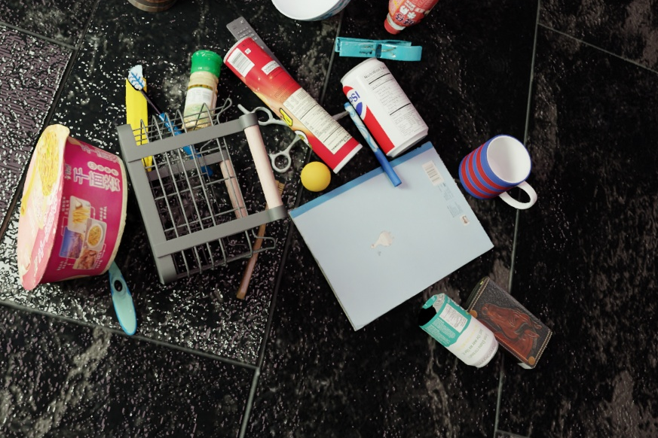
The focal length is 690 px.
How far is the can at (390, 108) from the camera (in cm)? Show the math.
Edge pixels: (355, 66), (411, 147)
Physical size parallel to the image plane ≈ 13.9 cm
Size in pixels = √((411 - 355)² + (147 - 66)²) = 98 px
Distance = focal length · physical size / size in pixels = 690 · 13.9 / 98 = 97.9 cm
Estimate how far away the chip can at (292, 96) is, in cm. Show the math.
Edge pixels: (233, 45), (349, 160)
Physical size parallel to the image plane ≈ 22.0 cm
Size in pixels = √((349 - 233)² + (160 - 45)²) = 163 px
Distance = focal length · physical size / size in pixels = 690 · 22.0 / 163 = 93.1 cm
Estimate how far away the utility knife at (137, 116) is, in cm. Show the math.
Edge pixels: (136, 65), (145, 167)
Physical size parallel to the image plane ≈ 13.2 cm
Size in pixels = √((145 - 136)² + (167 - 65)²) = 102 px
Distance = focal length · physical size / size in pixels = 690 · 13.2 / 102 = 89.3 cm
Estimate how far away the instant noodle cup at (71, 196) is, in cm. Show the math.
Edge pixels: (51, 125), (35, 287)
Physical size parallel to the image plane ≈ 18.0 cm
Size in pixels = √((51 - 35)² + (287 - 125)²) = 163 px
Distance = focal length · physical size / size in pixels = 690 · 18.0 / 163 = 76.2 cm
